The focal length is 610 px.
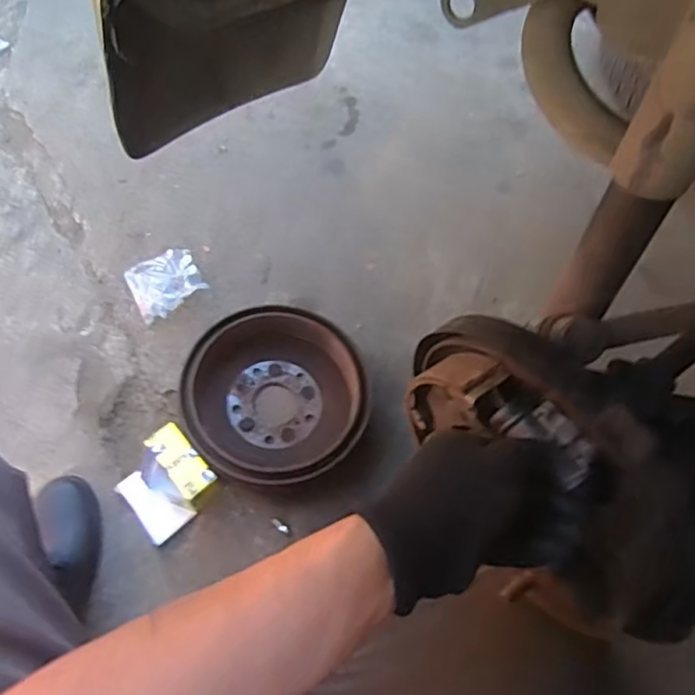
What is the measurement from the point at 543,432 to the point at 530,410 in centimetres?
1.6

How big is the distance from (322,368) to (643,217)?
557mm

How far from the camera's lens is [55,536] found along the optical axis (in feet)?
2.497

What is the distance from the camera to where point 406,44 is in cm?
136.9

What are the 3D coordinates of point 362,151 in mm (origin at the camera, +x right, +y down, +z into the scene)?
(26, -401, 1200)

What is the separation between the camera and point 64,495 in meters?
0.794

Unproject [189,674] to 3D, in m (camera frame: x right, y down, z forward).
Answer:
(-0.073, 0.145, 0.283)

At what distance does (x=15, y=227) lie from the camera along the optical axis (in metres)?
1.024

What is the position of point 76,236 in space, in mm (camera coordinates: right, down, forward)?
(-492, -203, 1028)

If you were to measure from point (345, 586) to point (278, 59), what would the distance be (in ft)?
1.688

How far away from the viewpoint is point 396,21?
1416 mm

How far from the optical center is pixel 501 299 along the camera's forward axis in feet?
3.498

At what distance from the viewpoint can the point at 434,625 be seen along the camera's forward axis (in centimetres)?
53.5

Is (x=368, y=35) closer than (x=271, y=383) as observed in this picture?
No

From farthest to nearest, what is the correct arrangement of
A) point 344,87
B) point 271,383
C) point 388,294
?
point 344,87 → point 388,294 → point 271,383

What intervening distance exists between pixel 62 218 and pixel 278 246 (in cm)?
40.5

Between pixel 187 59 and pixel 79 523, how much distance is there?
1.992 feet

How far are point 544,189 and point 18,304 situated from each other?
1023mm

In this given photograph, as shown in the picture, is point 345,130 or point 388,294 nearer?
point 388,294

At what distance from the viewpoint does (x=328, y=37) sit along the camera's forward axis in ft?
2.086

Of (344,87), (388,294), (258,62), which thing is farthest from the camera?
(344,87)

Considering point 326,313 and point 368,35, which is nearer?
point 326,313

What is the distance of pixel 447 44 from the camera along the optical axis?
1369 millimetres
